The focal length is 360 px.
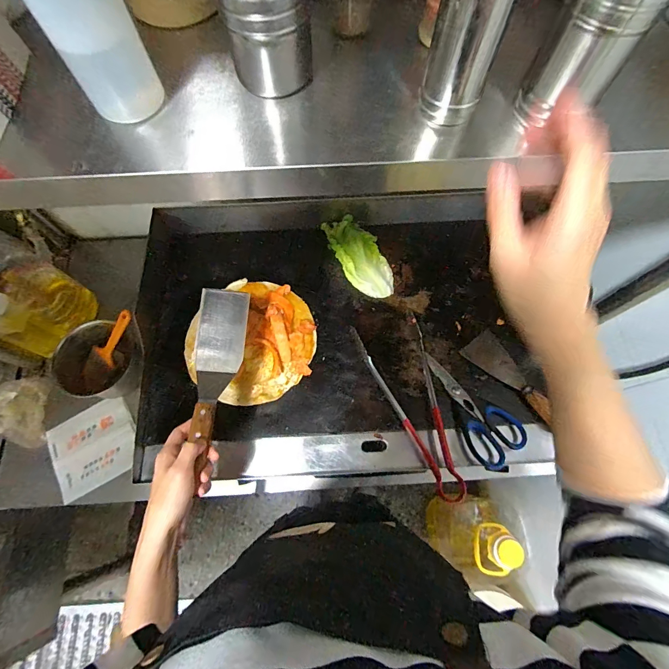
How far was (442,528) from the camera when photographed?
4.095ft

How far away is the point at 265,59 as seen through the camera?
300 millimetres

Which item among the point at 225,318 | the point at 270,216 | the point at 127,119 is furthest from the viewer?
the point at 270,216

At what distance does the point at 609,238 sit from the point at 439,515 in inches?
39.96

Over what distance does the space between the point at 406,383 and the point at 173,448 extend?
362mm

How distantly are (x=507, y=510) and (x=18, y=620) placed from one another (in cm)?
135.1

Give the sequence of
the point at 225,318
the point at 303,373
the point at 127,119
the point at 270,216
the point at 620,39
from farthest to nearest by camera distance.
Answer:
the point at 270,216, the point at 303,373, the point at 225,318, the point at 127,119, the point at 620,39

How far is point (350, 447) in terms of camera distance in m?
0.56

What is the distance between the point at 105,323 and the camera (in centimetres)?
73.2

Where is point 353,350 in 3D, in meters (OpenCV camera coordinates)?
(0.032, 0.027, 0.605)

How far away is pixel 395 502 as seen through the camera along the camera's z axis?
1.36 metres

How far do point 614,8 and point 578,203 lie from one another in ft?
0.50

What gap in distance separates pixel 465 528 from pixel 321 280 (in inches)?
40.92

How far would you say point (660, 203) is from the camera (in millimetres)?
617

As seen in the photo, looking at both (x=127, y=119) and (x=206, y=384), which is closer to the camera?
(x=127, y=119)

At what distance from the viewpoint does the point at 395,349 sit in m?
0.62

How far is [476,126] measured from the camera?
1.536 ft

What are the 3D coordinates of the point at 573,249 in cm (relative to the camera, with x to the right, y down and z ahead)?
(14.1, -5.0, 21.1)

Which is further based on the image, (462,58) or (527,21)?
(527,21)

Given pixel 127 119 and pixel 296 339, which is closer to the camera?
pixel 127 119

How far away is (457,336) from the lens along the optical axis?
2.063 ft

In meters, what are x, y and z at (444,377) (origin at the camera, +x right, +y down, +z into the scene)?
(0.181, 0.070, 0.587)

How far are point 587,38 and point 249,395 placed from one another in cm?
55.3
